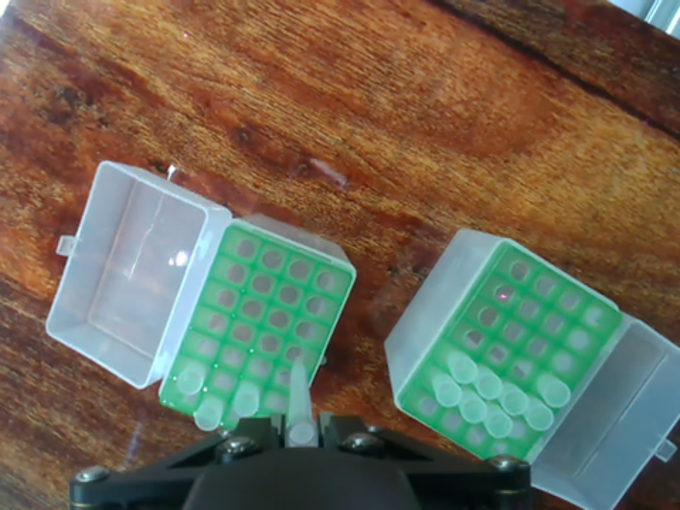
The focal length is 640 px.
Please determine whether the spot at (428, 146) is closer to the camera than the spot at (512, 272). Return a boolean.
false
Which is the more distant of the spot at (125, 251) and the spot at (237, 322)?
the spot at (125, 251)
Find the depth of the spot at (170, 128).
19.7 in
Looking at this photo, what's the depth of the spot at (265, 54)?
19.5 in
Let me know the depth of the spot at (115, 250).
19.6 in
